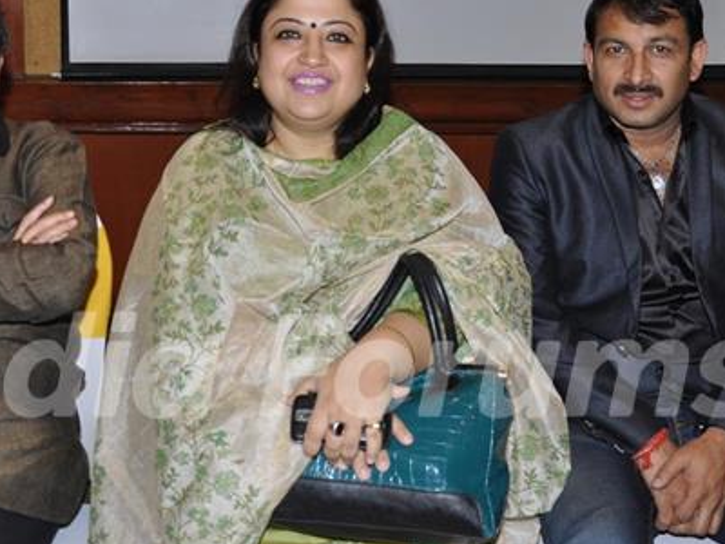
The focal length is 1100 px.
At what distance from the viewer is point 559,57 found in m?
3.60

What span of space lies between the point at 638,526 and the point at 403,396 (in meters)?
0.49

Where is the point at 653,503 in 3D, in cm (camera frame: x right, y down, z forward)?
(49, 39, 189)

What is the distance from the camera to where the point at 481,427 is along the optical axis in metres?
1.54

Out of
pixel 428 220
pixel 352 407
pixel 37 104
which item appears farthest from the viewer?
pixel 37 104

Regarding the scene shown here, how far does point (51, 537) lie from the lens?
181 cm

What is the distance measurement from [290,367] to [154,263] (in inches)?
13.2

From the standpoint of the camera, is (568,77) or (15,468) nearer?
(15,468)

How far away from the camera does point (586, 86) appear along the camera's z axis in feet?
11.5

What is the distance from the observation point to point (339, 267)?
5.88 feet

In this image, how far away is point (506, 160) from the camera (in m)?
2.07

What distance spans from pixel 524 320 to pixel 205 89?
5.72 ft

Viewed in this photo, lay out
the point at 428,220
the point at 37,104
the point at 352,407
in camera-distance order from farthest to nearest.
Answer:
the point at 37,104, the point at 428,220, the point at 352,407

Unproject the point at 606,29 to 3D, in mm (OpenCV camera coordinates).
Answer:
(438, -435, 1984)

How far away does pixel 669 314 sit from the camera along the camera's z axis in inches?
80.8

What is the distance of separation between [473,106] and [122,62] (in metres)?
1.10

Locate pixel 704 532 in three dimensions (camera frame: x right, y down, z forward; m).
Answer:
(0.57, 0.43, 1.88)

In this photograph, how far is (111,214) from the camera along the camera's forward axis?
11.2ft

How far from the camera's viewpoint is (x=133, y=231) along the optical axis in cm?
345

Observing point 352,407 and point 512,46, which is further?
point 512,46

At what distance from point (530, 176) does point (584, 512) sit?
606 mm

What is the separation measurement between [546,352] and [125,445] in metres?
0.75

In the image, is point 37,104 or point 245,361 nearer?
point 245,361
